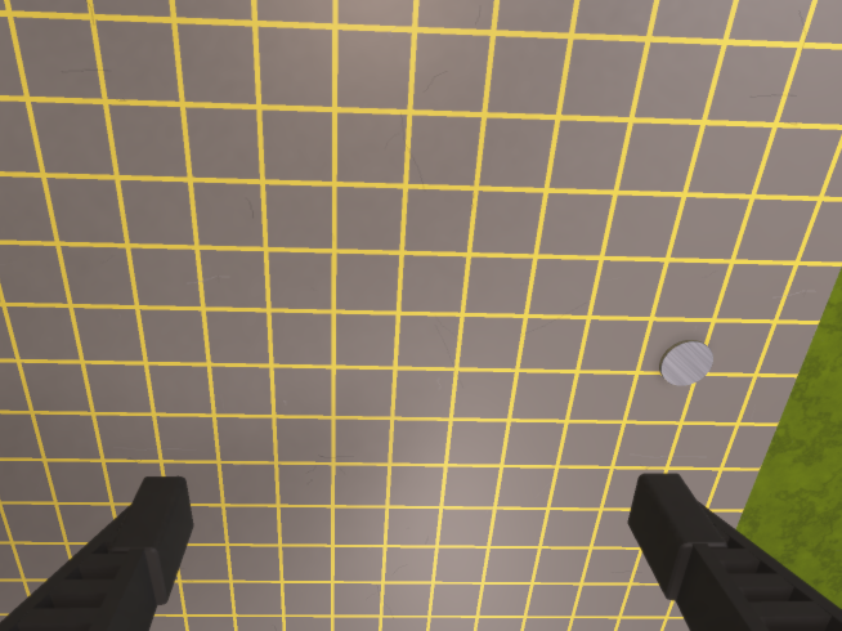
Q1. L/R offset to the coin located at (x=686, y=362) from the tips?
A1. right by 0.114 metres

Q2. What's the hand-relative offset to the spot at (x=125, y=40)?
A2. left by 0.084 metres, up by 0.097 metres, forward by 0.092 metres

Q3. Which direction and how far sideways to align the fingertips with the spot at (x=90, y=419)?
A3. left by 0.123 metres

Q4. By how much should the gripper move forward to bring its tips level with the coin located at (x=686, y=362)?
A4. 0.093 metres

